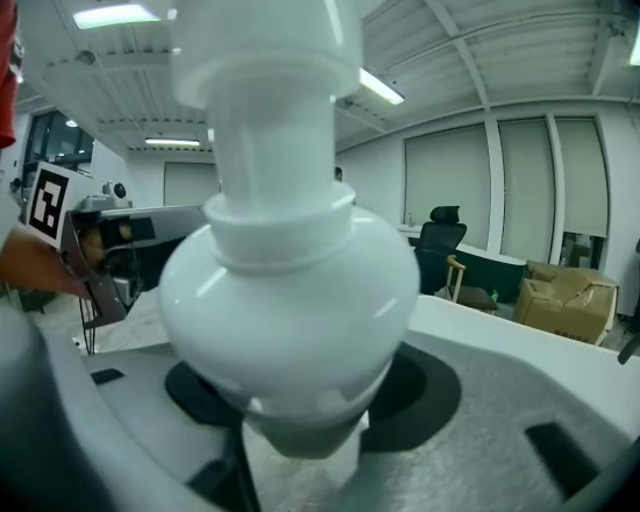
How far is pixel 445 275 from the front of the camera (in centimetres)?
138.1

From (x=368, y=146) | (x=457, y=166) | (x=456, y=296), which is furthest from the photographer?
(x=368, y=146)

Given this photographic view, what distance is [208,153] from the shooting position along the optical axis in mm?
4419

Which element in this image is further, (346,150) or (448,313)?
(346,150)

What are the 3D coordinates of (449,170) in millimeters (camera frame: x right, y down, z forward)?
(2242, -1395, 2422)

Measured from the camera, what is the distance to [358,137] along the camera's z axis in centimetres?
355.4

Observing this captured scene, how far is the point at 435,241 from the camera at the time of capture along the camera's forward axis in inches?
61.94

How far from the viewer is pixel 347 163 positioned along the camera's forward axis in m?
4.219

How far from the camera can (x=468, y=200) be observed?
2.281 meters

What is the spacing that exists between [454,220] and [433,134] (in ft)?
7.419

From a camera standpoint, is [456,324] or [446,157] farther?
[446,157]

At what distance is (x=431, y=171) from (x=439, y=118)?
1009mm

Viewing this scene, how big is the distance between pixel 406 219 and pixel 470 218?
3.853 ft

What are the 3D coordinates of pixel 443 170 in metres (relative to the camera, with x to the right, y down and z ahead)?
(2.182, -1.426, 2.503)

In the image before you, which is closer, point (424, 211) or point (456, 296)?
point (456, 296)

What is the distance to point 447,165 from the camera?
2.435 metres

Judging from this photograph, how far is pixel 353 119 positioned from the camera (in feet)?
9.530

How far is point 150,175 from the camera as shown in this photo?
11.812 feet

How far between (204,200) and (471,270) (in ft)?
22.055

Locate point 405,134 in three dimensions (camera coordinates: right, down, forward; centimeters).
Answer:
(175.6, -237.8, 285.3)

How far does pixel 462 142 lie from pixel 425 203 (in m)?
1.249

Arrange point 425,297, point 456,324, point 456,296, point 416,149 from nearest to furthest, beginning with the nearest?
point 456,324 → point 425,297 → point 456,296 → point 416,149

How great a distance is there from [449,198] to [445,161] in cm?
66.5
